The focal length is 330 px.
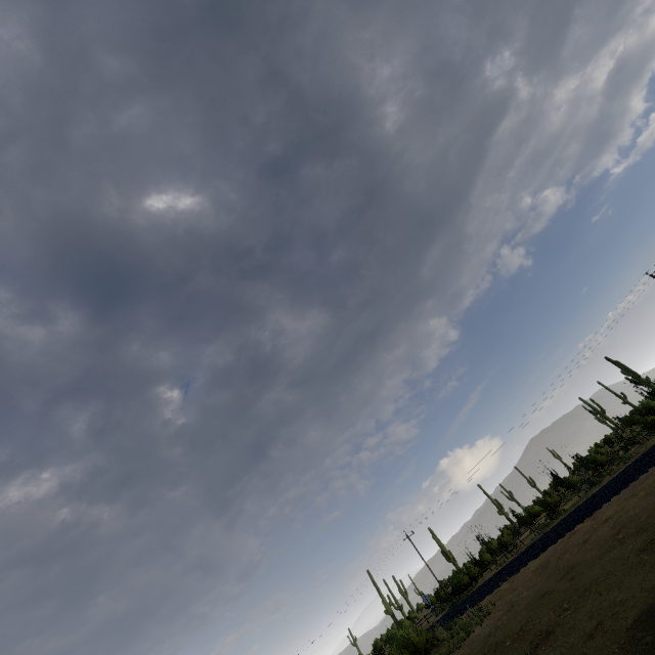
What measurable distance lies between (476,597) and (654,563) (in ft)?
79.3

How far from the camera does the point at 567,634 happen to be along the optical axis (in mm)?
9984

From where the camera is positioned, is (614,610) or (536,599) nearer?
(614,610)

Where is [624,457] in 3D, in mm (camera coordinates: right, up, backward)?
(25858, -11349, -28484)

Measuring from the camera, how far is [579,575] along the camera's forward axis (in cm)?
1339

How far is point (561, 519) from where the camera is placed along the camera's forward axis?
91.6 ft

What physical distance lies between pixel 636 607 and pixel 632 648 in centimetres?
173

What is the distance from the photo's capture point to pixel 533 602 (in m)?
15.1

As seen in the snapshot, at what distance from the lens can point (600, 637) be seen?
854 cm

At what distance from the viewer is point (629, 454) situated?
2623 centimetres

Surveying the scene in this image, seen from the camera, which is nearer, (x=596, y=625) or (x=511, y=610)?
(x=596, y=625)

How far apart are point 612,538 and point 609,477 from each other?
18.1 m

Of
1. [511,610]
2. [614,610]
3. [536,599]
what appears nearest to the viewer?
[614,610]

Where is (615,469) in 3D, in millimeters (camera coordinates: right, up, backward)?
(24205, -11909, -27516)

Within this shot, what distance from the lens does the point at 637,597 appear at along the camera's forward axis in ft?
28.5

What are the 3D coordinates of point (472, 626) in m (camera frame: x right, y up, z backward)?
(8.30, -17.17, -18.78)

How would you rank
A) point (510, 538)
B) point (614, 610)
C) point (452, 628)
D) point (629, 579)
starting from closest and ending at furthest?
point (614, 610) → point (629, 579) → point (452, 628) → point (510, 538)

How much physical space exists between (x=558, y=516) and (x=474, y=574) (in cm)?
1157

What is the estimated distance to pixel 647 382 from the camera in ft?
151

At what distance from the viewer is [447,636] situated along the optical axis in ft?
67.7

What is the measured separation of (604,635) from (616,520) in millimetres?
9741

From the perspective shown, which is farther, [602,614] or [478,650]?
[478,650]

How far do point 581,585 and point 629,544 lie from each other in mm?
2319
